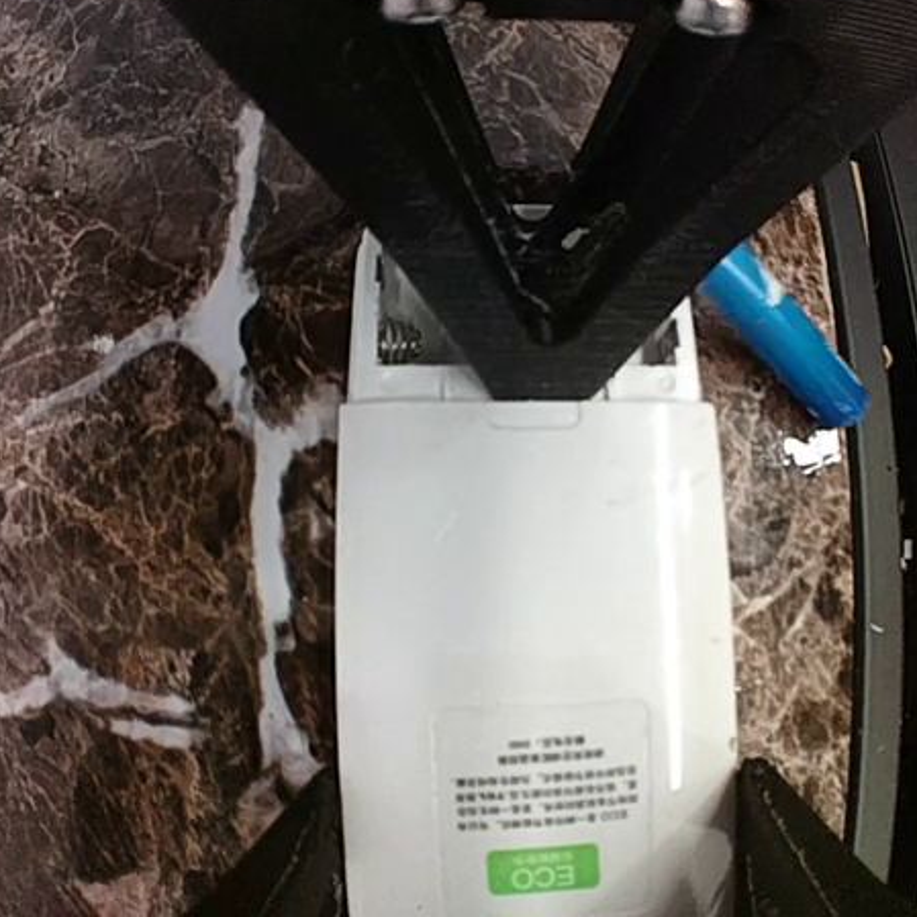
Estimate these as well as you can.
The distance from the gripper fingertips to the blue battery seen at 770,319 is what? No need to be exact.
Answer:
3 inches
